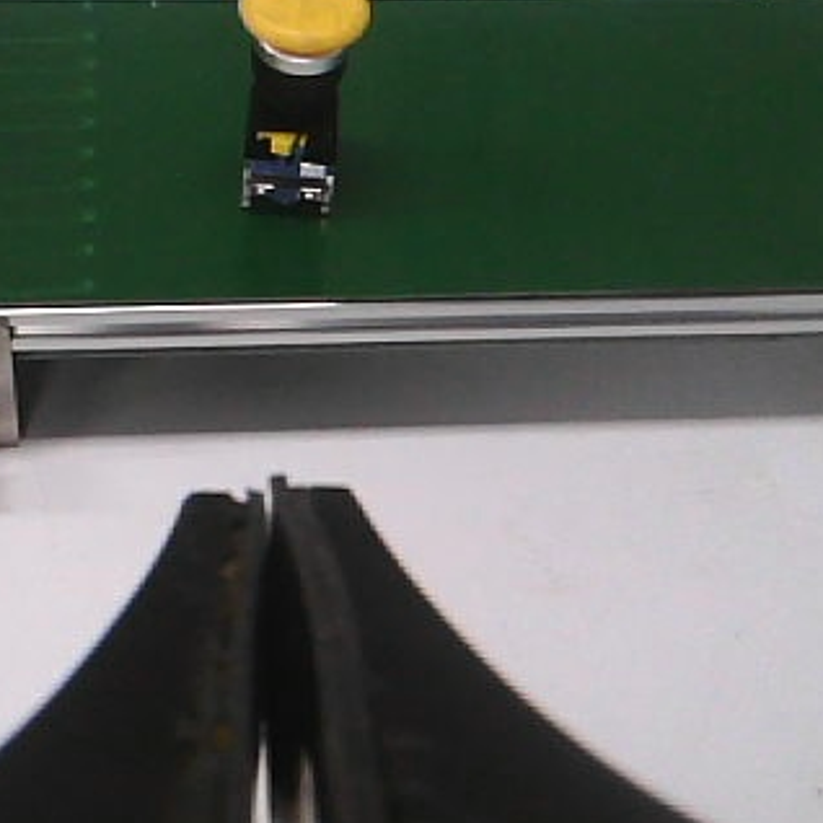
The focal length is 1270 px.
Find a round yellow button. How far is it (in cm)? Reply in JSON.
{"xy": [301, 9], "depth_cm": 36.5}
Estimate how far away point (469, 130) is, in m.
0.442
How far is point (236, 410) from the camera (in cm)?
44.8
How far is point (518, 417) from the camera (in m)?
0.452
